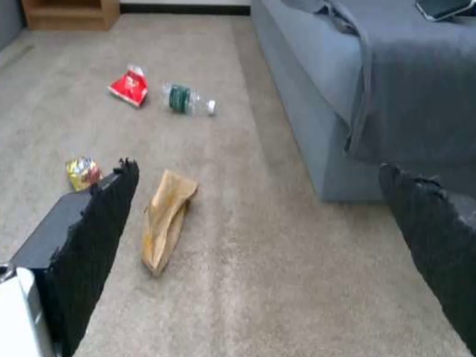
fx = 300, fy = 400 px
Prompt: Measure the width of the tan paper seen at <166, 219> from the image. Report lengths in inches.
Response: 3.2 in.

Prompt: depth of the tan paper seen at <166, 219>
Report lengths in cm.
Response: 58.5 cm.

